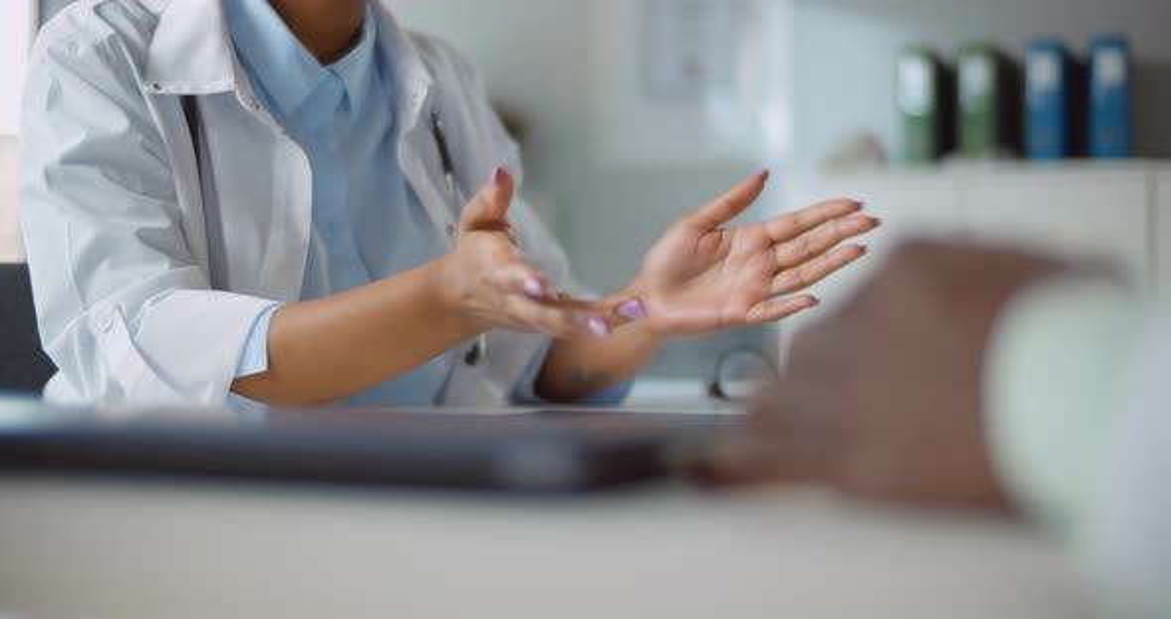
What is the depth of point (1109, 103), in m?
3.168
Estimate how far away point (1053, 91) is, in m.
3.193
